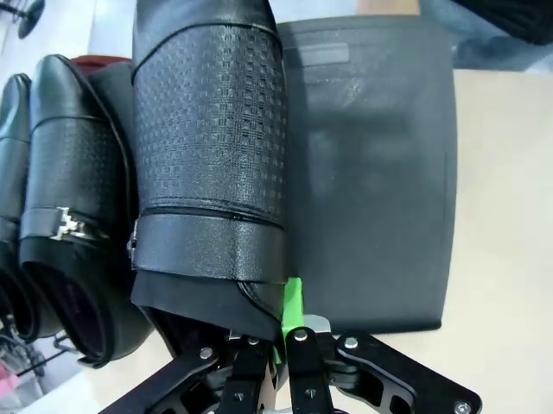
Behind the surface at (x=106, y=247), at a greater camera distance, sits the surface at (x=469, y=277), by 7.9 centimetres.
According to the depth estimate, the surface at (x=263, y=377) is 9.1 centimetres from the camera.
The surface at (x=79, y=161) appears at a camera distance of 20.2 centimetres.
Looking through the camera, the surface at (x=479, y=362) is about 28.9 centimetres away.
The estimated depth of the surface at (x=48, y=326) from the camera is 23.4 centimetres.
